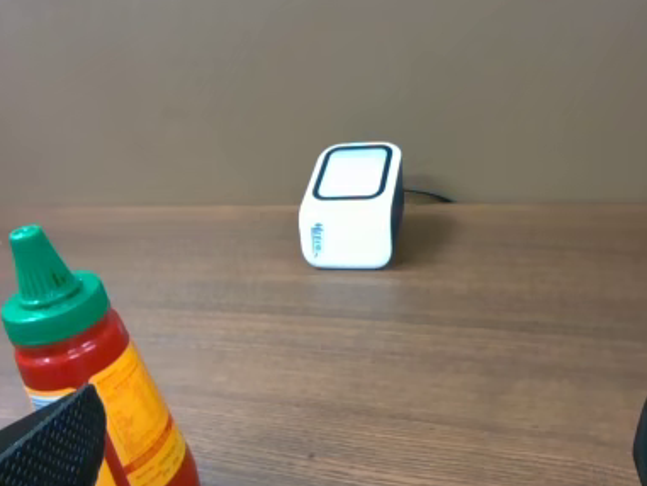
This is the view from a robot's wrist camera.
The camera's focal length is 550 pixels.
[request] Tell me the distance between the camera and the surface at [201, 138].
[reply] About 701mm.
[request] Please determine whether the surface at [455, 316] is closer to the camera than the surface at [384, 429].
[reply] No.
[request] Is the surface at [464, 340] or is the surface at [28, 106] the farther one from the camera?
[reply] The surface at [28, 106].
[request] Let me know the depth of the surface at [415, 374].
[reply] About 380mm.
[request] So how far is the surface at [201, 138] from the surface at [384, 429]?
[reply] About 476mm.
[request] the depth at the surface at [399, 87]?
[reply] About 586mm.
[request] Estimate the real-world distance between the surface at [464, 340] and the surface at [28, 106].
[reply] About 669mm.
